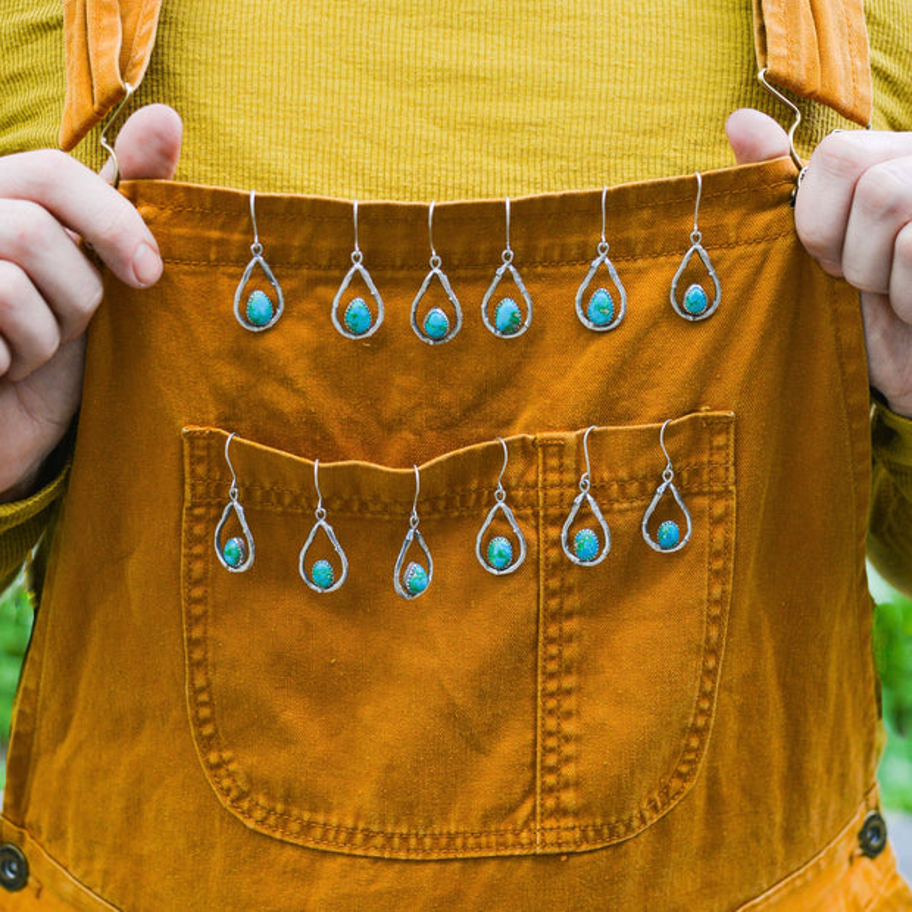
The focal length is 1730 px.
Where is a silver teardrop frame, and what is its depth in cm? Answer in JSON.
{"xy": [617, 287], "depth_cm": 59.8}
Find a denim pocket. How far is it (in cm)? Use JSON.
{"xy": [456, 655], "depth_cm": 60.0}
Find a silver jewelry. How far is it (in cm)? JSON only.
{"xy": [695, 290], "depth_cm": 59.7}
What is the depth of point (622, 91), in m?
0.615
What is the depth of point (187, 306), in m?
0.599
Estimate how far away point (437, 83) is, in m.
0.616
